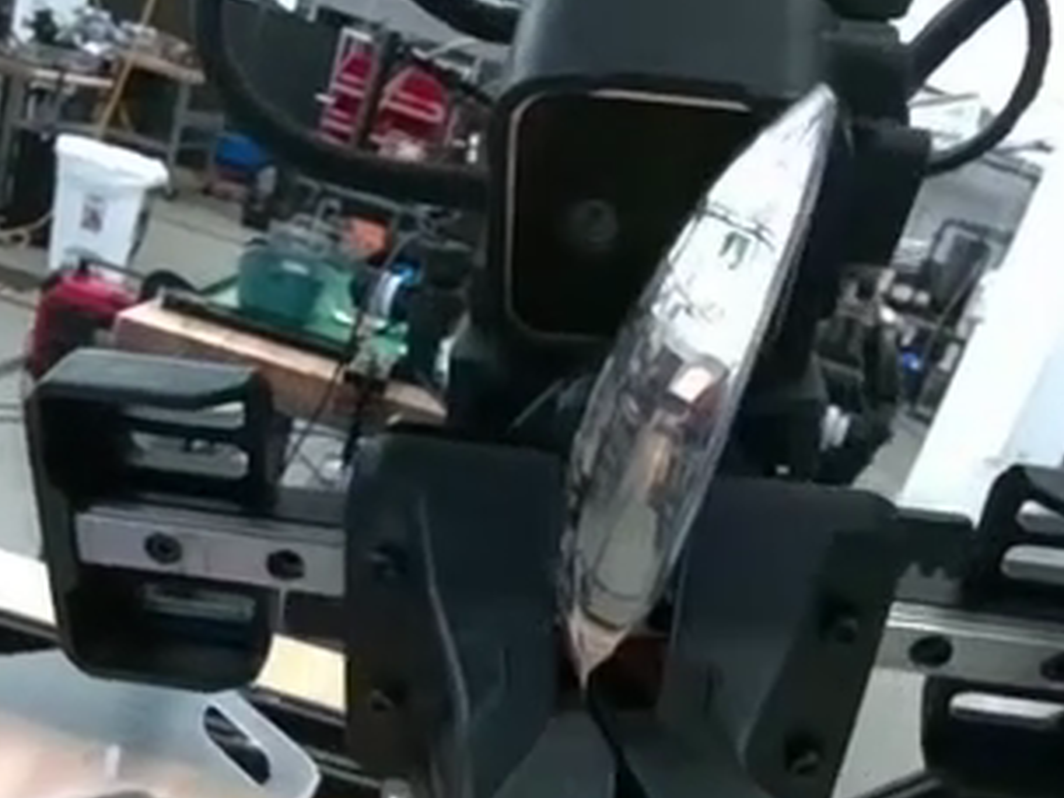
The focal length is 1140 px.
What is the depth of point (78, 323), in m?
3.431
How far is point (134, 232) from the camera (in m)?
4.701
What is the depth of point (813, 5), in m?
0.169
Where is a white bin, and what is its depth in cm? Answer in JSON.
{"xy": [103, 176], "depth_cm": 461.1}
